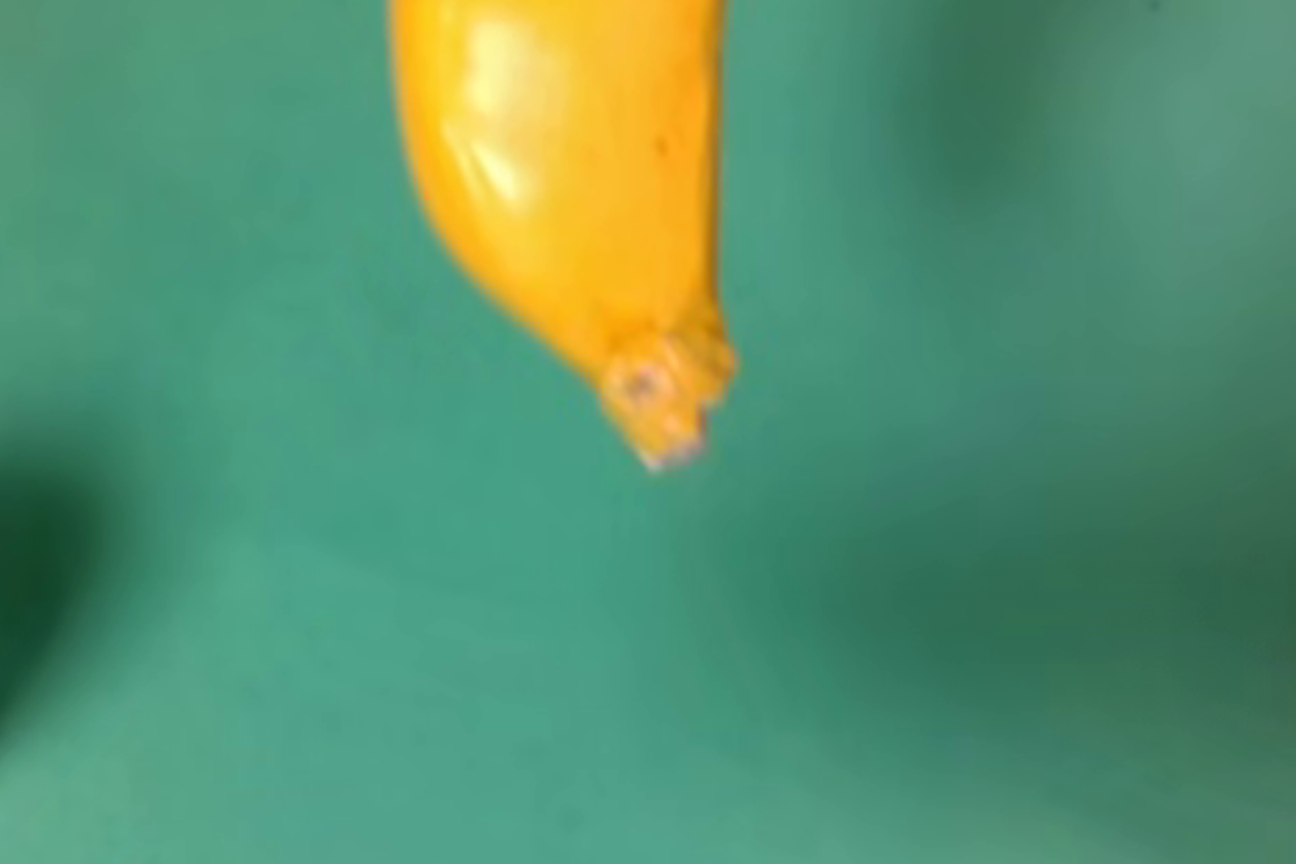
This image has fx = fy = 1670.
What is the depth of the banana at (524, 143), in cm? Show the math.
Actual size ≈ 2.8 cm
Opposite edges: (404, 135), (719, 156)
Apparent size = √((719 - 404)² + (156 - 135)²) = 316 px
Distance = focal length × actual size / apparent size = 1670 × 2.8 / 316 = 14.8 cm
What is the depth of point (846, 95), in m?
0.371
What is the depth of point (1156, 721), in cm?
34.7
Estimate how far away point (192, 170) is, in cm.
37.2
